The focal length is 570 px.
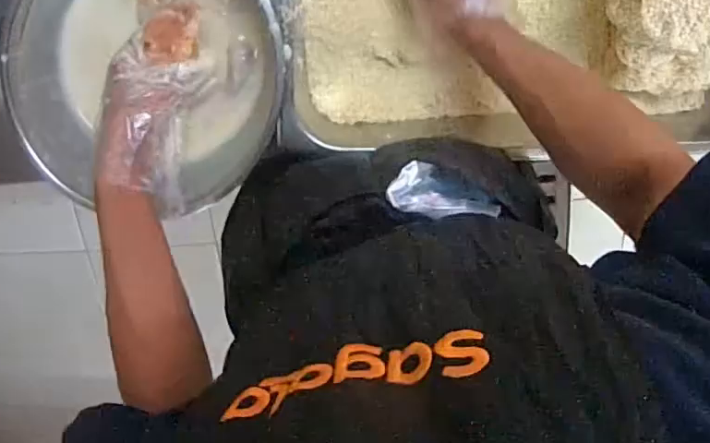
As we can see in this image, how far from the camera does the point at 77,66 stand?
0.53 m

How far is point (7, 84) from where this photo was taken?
0.45m

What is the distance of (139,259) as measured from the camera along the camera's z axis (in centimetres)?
42.8

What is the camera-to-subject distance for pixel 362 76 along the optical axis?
0.55 m

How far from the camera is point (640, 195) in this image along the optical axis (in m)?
0.36

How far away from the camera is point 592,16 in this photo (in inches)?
21.69

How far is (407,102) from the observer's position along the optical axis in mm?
568

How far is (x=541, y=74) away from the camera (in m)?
0.41

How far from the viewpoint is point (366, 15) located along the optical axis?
522 mm
